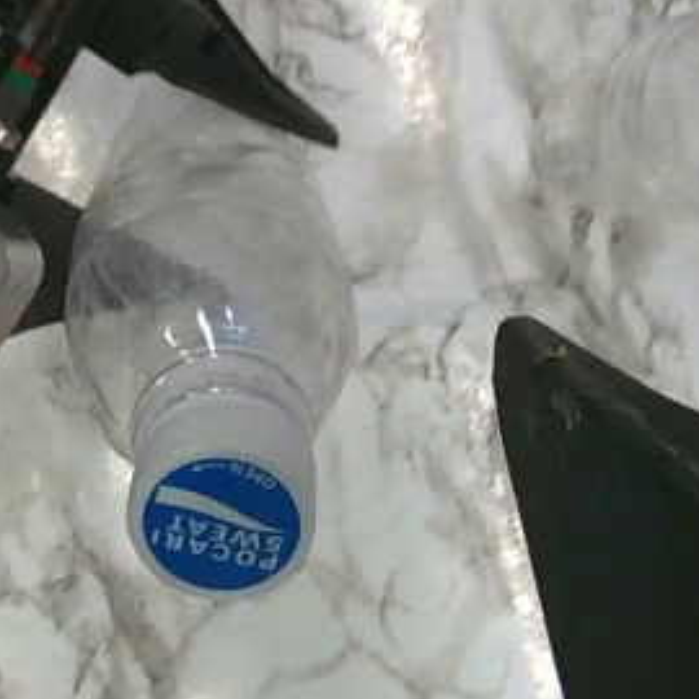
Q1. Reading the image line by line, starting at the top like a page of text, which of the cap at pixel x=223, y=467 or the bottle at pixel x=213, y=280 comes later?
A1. the cap

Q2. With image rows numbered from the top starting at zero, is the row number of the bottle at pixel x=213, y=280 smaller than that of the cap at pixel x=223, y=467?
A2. yes

